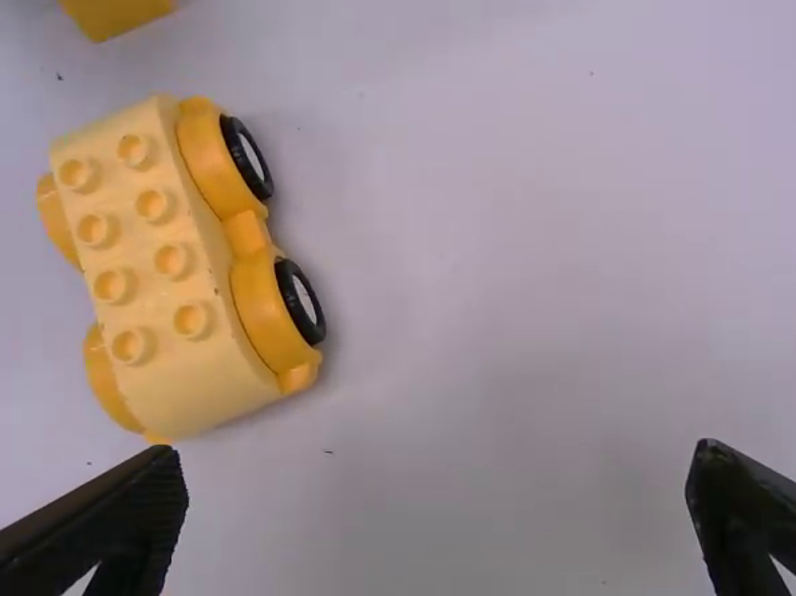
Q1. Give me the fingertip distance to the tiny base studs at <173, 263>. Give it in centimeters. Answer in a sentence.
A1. The tiny base studs at <173, 263> is located 8.4 centimetres from the end effector's fingertips.

